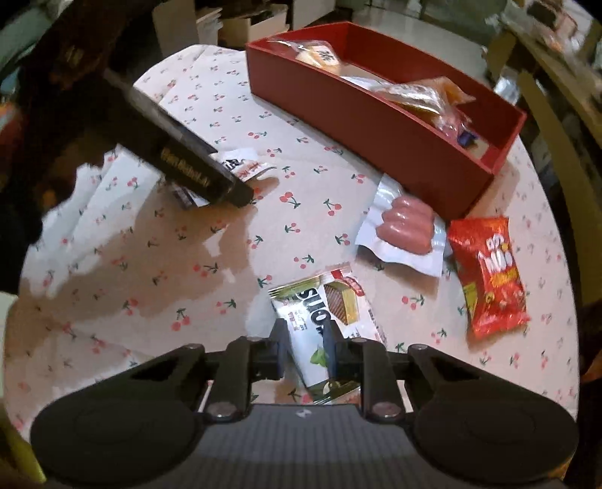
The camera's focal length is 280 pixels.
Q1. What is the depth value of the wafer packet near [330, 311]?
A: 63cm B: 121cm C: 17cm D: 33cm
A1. C

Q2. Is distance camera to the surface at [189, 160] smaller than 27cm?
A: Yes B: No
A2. A

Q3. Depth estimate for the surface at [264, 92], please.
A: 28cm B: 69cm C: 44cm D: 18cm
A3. A

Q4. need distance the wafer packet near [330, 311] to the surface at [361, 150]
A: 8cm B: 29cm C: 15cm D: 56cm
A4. C

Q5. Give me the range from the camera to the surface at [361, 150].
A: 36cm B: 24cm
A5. B

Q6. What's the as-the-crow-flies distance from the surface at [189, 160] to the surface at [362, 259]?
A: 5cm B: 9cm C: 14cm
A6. C

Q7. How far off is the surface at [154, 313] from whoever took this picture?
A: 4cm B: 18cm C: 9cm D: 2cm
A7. B

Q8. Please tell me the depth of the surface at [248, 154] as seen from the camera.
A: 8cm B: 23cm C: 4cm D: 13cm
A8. B

